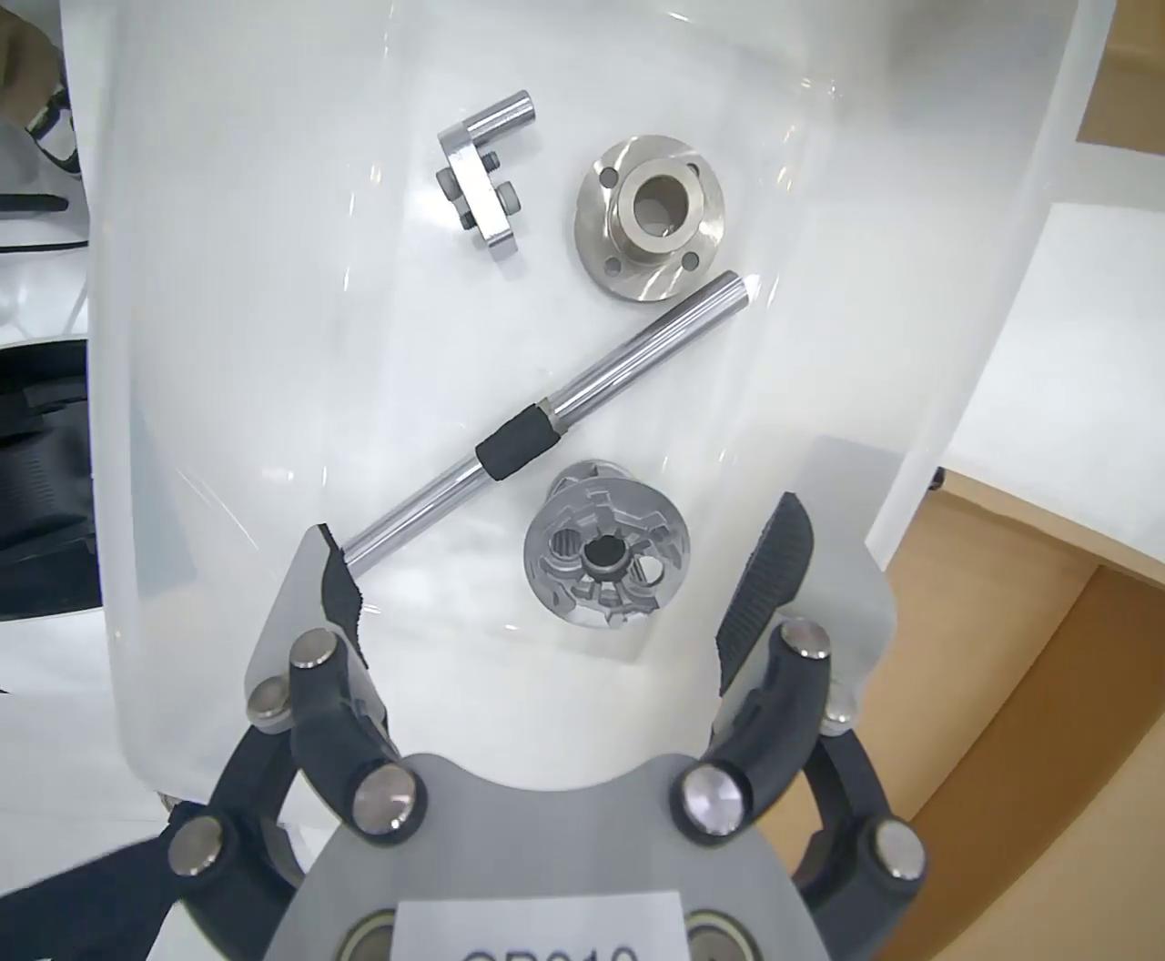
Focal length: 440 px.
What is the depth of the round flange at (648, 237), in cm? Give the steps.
Real span: about 6.1 cm
Endpoints: (648, 136), (648, 300)
Span in the image = 300 - 136 = 164 px
Depth = focal length * real span / span in the image = 440 * 6.1 / 164 = 16.4 cm
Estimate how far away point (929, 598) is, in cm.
23.4
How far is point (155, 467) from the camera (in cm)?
19.4
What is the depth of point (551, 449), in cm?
20.2
